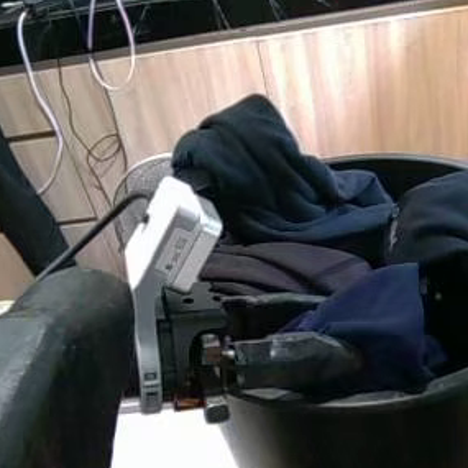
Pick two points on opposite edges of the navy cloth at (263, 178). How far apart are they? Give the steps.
Real span ~ 16.0 cm
Edge pixels: (194, 130), (375, 258)
Apparent span = sqrt((375 - 194)**2 + (258 - 130)**2) = 222 px
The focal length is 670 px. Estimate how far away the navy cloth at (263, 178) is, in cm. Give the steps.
Depth = focal length * real span / apparent span = 670 * 16.0 / 222 = 48.3 cm
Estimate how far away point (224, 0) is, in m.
1.187
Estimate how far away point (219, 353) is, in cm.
31.4
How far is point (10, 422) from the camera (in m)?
0.062
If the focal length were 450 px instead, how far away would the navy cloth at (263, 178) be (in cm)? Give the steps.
Depth = focal length * real span / apparent span = 450 * 16.0 / 222 = 32.4 cm
